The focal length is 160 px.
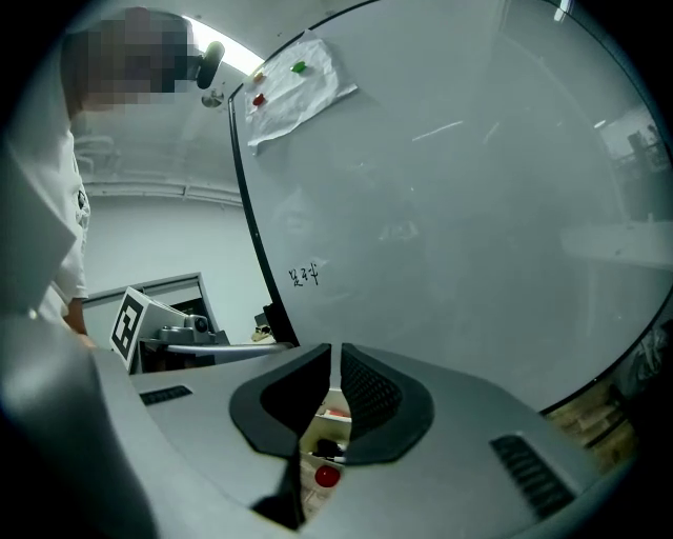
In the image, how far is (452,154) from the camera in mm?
120

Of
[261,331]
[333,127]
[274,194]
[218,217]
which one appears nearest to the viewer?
[333,127]

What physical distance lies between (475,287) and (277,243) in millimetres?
257

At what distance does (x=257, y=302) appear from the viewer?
7.448ft

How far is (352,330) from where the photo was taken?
0.638 ft

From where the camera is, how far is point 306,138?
185 mm

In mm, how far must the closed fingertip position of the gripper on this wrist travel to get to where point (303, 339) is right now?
146

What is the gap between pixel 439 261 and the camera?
144 mm

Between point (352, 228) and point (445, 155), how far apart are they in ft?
0.42

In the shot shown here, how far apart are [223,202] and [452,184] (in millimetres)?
2925

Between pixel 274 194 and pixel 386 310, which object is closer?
pixel 386 310

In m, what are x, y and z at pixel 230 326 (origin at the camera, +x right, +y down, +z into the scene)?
(-1.400, 0.794, 1.811)

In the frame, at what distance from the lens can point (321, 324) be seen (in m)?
0.21

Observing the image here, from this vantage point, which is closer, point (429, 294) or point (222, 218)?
point (429, 294)

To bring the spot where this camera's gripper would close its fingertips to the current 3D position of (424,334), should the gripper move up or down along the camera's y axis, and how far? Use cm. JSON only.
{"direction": "down", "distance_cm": 2.2}

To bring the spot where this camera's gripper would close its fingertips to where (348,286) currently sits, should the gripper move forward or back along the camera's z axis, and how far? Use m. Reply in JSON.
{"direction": "forward", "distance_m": 0.083}

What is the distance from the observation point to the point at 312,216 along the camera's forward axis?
0.20 m

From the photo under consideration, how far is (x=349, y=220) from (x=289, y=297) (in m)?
0.14

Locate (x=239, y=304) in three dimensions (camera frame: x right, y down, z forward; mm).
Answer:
(-1382, 537, 2027)

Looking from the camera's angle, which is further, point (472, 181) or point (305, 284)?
point (305, 284)

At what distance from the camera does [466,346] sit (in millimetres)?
137

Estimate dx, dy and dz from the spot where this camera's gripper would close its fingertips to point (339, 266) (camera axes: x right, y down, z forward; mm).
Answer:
(10, -53, 84)

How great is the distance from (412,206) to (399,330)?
0.14m

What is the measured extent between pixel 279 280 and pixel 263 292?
2.48 metres

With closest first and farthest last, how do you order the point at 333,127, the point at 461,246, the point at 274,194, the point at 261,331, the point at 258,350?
1. the point at 258,350
2. the point at 461,246
3. the point at 333,127
4. the point at 274,194
5. the point at 261,331

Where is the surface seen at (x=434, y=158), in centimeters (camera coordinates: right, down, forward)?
(10.1, -11.2, 12.9)

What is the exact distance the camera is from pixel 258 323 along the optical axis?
6.537ft
